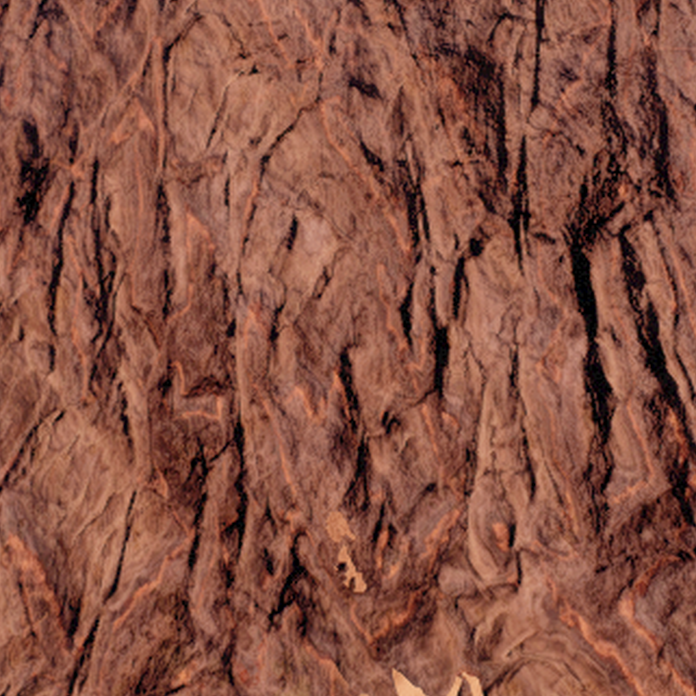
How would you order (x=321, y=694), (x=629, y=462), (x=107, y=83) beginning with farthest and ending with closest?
(x=107, y=83) → (x=629, y=462) → (x=321, y=694)

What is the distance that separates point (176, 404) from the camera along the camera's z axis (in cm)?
409

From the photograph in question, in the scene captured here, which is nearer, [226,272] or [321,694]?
[321,694]

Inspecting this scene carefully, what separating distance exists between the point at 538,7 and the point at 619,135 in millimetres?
905

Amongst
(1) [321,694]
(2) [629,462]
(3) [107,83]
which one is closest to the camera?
(1) [321,694]

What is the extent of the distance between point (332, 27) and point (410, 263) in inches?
60.9

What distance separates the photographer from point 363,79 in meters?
4.12

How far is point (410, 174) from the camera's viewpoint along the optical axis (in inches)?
164

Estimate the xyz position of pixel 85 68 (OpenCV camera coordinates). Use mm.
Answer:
(-1763, -1875, 4292)

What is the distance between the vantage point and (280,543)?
3.96 meters

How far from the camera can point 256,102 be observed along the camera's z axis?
13.6ft

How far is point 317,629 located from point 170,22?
371 cm

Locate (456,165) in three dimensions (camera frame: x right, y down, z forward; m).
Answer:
(0.64, -1.12, 4.17)

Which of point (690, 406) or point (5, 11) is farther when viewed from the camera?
point (5, 11)

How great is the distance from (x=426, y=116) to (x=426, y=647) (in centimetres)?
292

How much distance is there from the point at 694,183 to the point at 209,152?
2.83 m

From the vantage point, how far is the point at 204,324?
4.10 m

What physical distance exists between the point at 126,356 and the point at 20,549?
1.23m

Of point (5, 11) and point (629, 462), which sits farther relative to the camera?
point (5, 11)

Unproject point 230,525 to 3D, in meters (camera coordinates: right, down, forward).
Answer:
(-0.67, 0.96, 3.97)

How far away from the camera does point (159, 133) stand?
4181 mm

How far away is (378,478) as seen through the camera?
4.04 m

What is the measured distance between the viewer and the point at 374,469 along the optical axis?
405 cm
